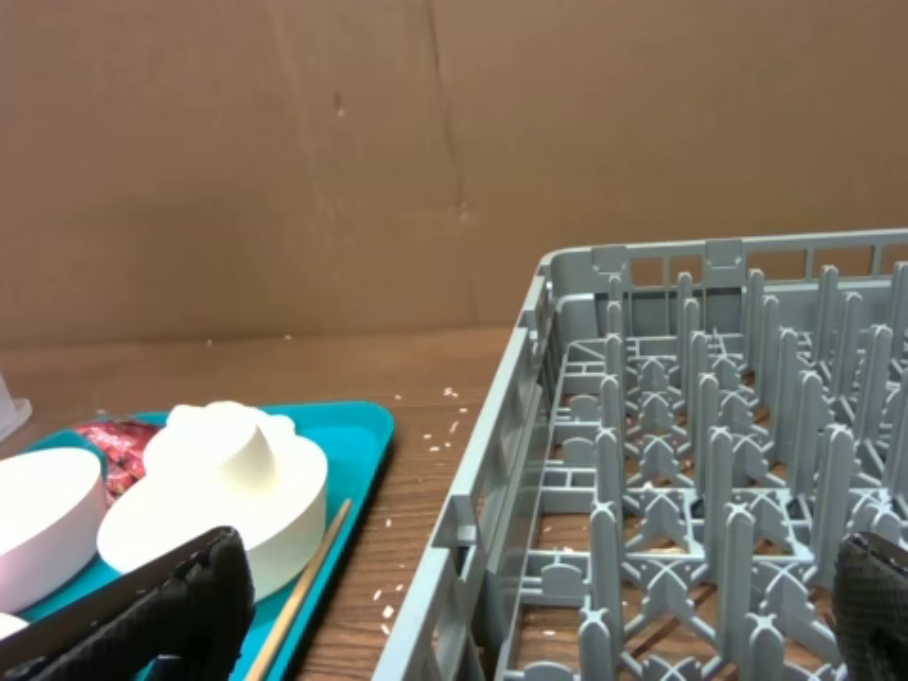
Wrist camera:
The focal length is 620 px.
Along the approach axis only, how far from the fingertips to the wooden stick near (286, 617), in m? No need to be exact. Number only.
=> 0.16
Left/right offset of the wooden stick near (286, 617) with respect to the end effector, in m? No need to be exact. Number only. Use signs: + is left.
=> 0.13
